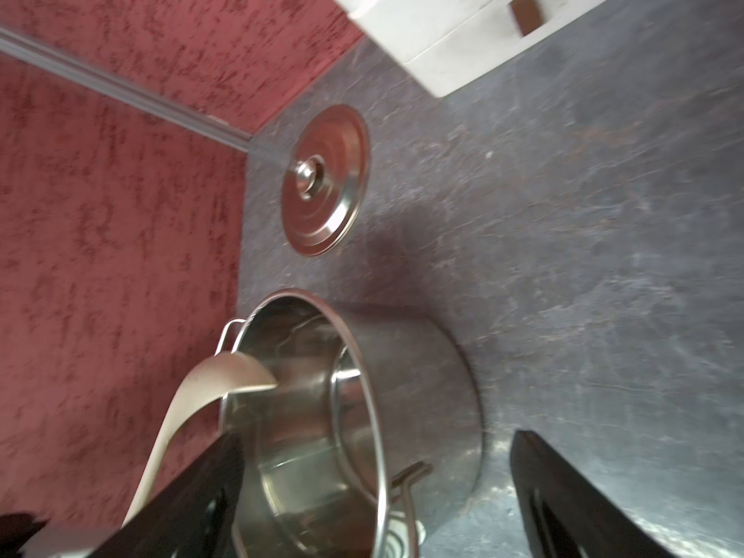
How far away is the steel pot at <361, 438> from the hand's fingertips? 0.379 m
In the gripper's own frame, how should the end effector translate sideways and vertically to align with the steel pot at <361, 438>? 0.019 m left, 0.300 m down
